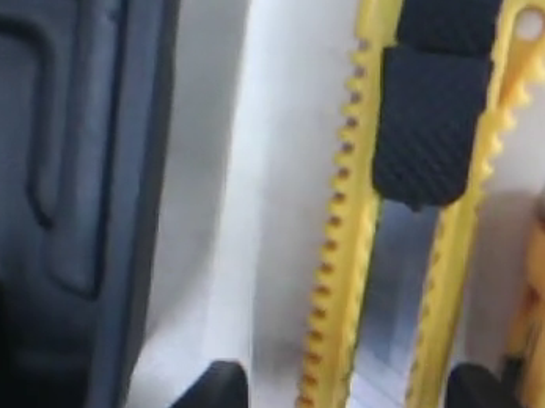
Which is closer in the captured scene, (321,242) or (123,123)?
(123,123)

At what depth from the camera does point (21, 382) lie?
0.130 meters

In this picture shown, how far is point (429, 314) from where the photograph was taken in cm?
12.4

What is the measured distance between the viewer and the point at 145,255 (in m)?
0.112

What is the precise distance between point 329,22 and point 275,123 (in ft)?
0.059

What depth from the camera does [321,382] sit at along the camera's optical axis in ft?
0.420

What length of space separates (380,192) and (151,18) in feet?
0.136

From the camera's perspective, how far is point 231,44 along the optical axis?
0.124m

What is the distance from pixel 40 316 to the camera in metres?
0.133

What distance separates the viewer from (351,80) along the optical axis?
0.117 metres

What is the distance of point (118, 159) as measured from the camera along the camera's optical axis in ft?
0.338

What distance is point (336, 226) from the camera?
0.401 feet

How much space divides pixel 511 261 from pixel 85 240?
69 millimetres

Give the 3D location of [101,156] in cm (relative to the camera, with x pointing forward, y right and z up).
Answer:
(10.3, -2.2, 0.6)

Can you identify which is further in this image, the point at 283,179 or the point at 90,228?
the point at 283,179

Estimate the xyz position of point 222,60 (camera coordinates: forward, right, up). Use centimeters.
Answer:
(12.5, -0.8, 2.3)

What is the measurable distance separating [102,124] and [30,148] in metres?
0.030

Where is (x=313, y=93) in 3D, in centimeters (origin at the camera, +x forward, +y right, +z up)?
(12.4, 0.7, 1.8)

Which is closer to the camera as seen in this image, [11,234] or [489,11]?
[489,11]

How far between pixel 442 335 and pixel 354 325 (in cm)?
1.5

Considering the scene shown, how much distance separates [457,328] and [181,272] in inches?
1.90
